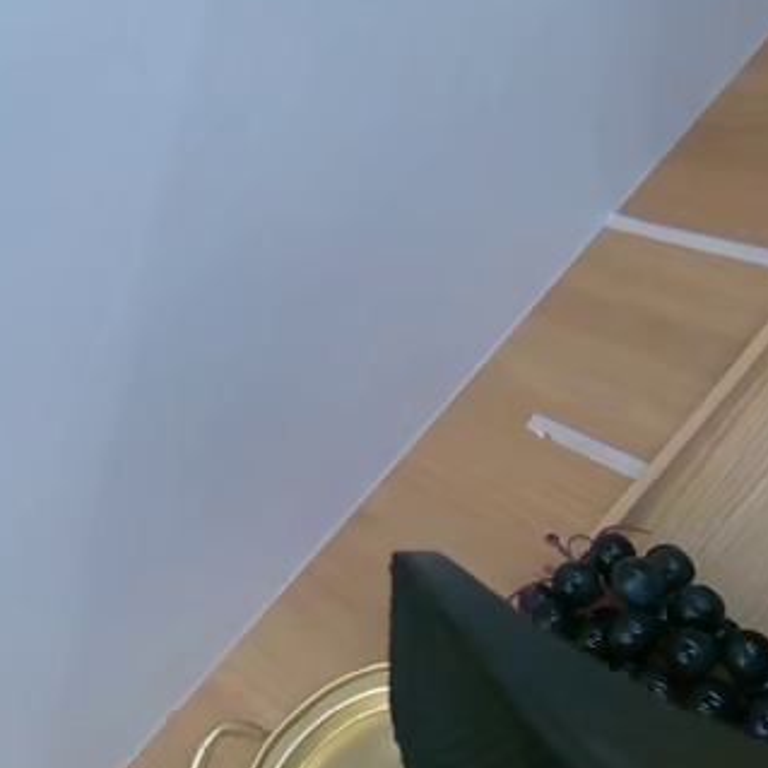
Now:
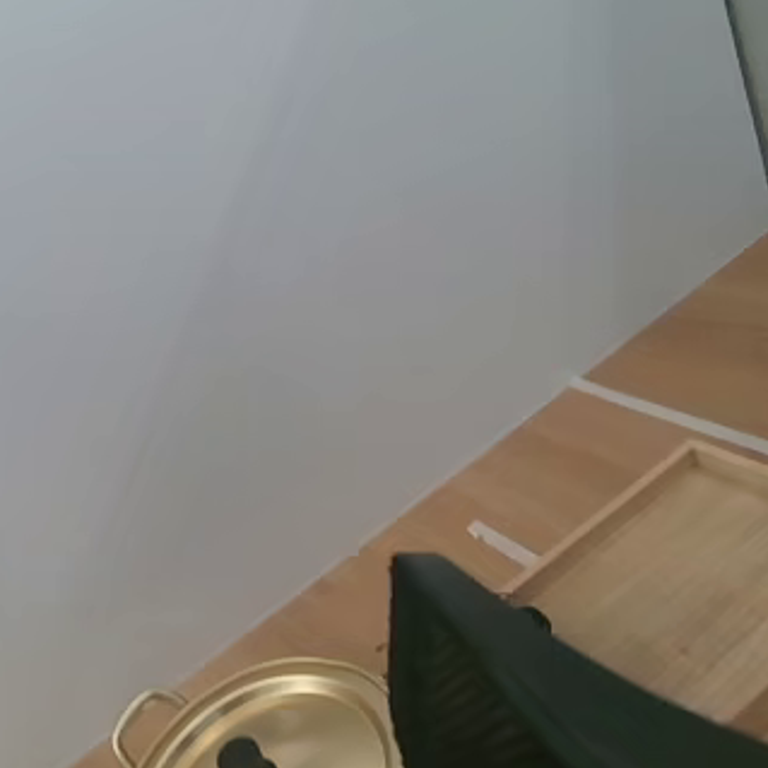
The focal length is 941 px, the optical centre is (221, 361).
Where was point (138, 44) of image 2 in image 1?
out of view
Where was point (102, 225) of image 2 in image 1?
out of view
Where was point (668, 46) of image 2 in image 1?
out of view
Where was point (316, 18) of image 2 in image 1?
out of view
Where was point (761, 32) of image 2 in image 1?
out of view
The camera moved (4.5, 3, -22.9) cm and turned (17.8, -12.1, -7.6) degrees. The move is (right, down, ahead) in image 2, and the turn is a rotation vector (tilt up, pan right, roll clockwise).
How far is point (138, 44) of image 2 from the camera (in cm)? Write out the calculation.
In image 1: out of view, so can't triangulate
Depth by eye ≈ 55.2 cm
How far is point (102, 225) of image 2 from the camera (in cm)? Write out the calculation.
In image 1: out of view, so can't triangulate
Depth by eye ≈ 56.9 cm
